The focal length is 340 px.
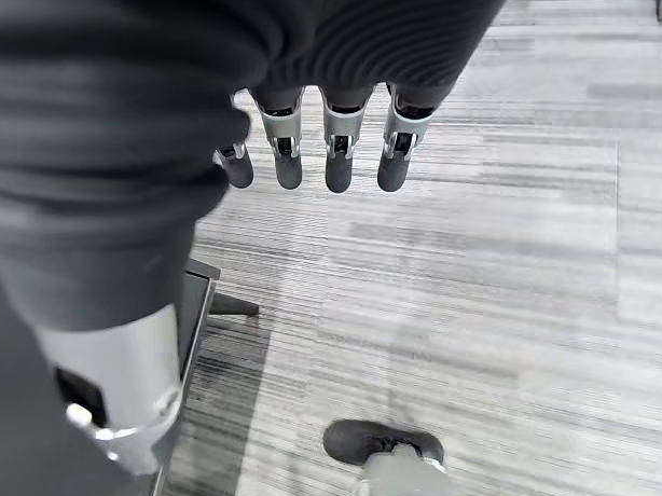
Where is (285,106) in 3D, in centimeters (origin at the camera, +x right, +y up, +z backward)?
(-1.8, 5.4, -13.2)

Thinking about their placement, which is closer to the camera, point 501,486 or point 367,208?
point 501,486

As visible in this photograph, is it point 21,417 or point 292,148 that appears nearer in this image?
point 292,148

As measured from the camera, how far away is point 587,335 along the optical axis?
0.515 m

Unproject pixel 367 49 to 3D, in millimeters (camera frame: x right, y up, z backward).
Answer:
(7, 41, -75)

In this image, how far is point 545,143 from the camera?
606 millimetres

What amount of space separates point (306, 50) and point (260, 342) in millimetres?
578

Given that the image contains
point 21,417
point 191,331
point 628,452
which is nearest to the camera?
point 21,417

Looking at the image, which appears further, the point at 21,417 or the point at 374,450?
the point at 374,450

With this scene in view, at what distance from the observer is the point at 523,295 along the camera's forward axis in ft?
1.786

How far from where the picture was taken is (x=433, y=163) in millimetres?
632

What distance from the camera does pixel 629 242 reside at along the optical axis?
1.778 feet

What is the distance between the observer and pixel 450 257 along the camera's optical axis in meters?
0.581

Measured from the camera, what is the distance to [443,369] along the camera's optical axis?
1.746 feet

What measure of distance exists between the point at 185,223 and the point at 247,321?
58.0 centimetres

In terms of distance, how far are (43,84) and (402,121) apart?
0.110 metres

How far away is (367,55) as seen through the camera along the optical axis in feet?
0.251

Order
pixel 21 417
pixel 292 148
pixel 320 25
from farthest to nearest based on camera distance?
pixel 21 417 → pixel 292 148 → pixel 320 25

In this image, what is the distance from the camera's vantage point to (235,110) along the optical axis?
6.7cm

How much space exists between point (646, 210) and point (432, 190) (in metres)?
0.311

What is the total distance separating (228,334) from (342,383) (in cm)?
22.5

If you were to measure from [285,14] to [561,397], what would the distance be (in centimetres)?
60.6

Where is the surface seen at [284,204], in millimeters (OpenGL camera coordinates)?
(-92, 85, -665)
